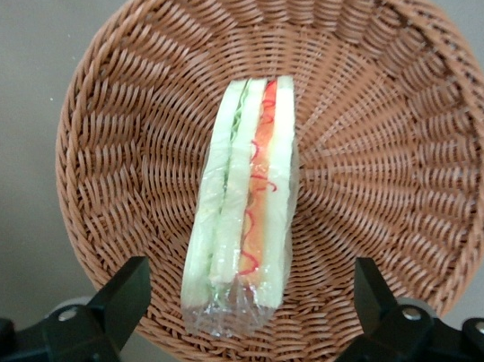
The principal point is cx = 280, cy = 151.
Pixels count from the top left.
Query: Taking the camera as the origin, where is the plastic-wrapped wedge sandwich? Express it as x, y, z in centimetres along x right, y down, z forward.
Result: (-2.1, 5.3, 16.5)
